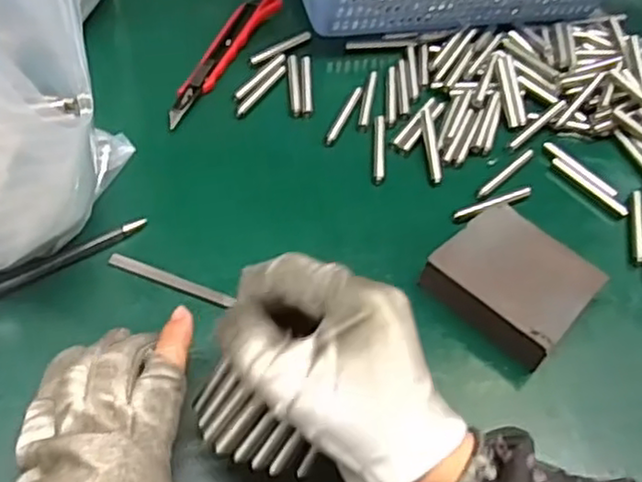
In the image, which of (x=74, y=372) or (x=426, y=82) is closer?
(x=74, y=372)

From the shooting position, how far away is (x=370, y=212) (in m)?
0.446

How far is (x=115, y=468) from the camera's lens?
274mm

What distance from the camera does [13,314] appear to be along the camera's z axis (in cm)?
37.3

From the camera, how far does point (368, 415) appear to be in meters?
0.271

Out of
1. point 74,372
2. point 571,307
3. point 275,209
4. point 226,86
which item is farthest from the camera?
point 226,86

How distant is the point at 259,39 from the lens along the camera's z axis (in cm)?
52.7

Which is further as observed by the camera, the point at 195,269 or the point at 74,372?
the point at 195,269

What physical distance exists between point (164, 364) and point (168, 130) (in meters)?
0.208

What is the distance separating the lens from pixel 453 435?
0.285 m

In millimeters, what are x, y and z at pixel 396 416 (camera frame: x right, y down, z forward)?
(29, 69, 273)

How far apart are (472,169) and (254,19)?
0.206 metres

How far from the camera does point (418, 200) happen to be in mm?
454

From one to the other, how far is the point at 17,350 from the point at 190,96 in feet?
0.696

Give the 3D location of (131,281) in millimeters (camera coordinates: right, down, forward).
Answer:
(-109, 24, 395)

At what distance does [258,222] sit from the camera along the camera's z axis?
0.438m

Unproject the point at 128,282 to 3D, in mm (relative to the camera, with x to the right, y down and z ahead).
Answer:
(-111, 24, 394)

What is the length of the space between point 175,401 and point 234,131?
0.227 m

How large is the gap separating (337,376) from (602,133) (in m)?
0.333

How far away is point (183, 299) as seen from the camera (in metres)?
0.395

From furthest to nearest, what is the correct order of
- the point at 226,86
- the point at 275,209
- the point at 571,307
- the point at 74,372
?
the point at 226,86, the point at 275,209, the point at 571,307, the point at 74,372

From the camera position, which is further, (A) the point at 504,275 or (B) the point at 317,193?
(B) the point at 317,193

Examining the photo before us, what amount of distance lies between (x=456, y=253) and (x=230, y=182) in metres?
0.153
